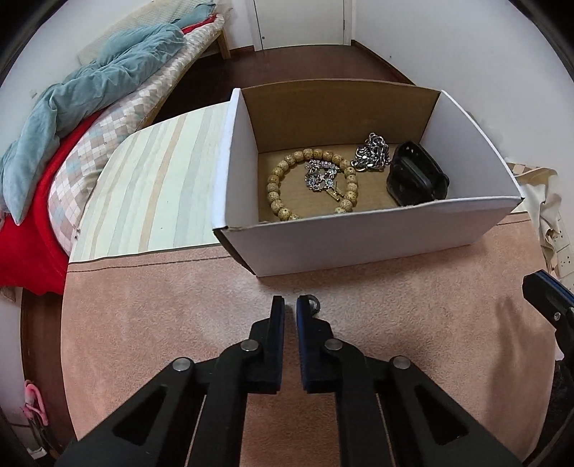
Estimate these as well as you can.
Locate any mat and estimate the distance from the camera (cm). (x=144, y=323), 13.8 centimetres
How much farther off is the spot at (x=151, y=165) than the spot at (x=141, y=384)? 9.4 centimetres
